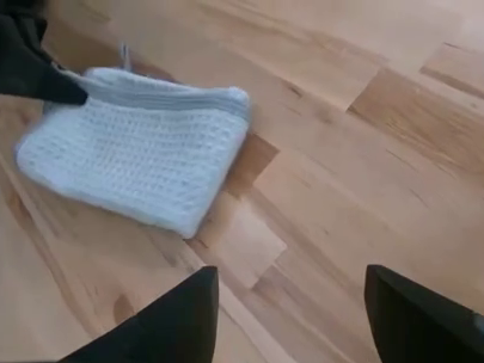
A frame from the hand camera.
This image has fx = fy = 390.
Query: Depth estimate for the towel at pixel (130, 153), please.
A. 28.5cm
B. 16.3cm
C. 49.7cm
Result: A.
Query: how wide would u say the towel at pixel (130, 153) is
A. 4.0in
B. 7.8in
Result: A.
